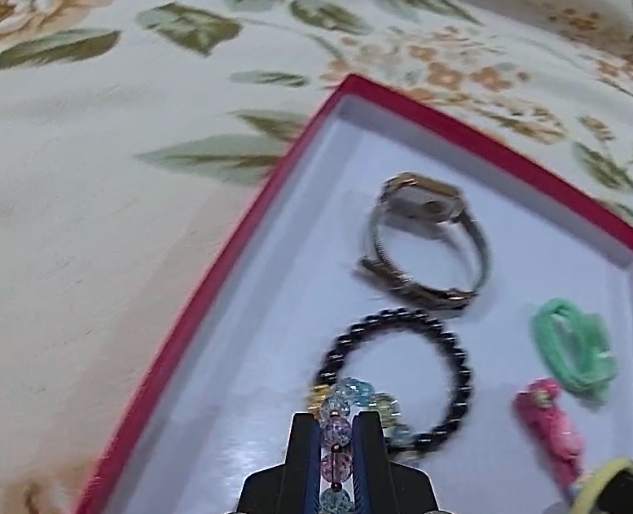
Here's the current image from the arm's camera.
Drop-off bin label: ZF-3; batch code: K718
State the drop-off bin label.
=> ZF-3
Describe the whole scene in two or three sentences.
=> A shallow white tray with a red rim sits on a cream fabric printed with green leaves and orange flowers. Inside it are a watch, a bracelet of shiny black beads, a green hair tie, a pink item and part of a yellow and black item. At the bottom, the black jaws of a gripper are closed around some translucent beads.
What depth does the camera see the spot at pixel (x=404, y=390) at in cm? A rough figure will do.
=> 18
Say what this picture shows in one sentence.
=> A black gripper holds a string of clear, pastel-coloured beads over a red-rimmed white tray containing a watch, a black beaded bracelet and hair accessories.
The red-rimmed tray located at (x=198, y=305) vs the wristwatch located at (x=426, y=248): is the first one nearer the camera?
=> yes
